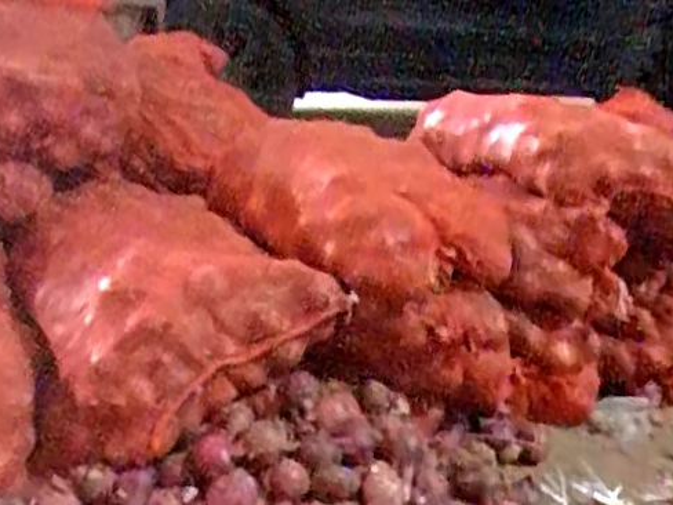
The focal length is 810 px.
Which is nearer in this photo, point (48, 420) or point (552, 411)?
point (48, 420)

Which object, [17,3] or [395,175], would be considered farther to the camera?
[17,3]

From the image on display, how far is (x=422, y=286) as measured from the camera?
1339 mm

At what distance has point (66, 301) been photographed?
1.319 meters

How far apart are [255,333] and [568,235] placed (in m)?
0.684

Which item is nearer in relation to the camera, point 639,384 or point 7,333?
point 7,333

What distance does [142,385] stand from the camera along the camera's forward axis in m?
1.211

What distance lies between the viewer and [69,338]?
4.233ft

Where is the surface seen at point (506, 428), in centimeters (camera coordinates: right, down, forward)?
(29.0, 30.0, 137.2)

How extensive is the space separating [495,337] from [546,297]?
6.39 inches

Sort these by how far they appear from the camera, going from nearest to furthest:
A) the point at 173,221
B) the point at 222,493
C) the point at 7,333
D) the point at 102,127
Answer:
the point at 222,493, the point at 7,333, the point at 173,221, the point at 102,127

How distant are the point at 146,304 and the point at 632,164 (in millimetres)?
954

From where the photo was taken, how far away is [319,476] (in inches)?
47.10

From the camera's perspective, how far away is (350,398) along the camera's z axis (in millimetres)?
1273

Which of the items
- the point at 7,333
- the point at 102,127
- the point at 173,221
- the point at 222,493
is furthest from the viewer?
the point at 102,127

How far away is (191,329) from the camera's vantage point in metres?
1.247

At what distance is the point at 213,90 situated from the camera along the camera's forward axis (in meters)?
1.801

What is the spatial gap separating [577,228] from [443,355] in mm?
394

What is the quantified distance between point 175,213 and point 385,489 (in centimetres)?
66.8

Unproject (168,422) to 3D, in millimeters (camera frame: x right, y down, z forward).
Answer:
(-248, 252, 1202)

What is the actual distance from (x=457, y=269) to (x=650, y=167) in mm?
487

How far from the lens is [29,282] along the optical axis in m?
1.412

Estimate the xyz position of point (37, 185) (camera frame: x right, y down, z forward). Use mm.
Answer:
(-575, -129, 1569)
